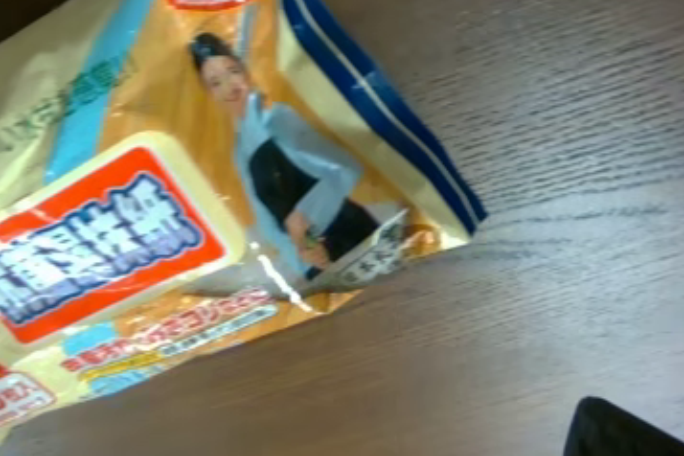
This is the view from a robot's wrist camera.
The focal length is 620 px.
Would the gripper still be short of the packet seen at (167,175) after advancing 4.4 cm in the direction it points?
=> yes
Please state the horizontal and vertical adjustment that aligns the gripper's axis with the packet seen at (167,175). I need it in centimeters.
=> left: 2.6 cm, up: 0.9 cm
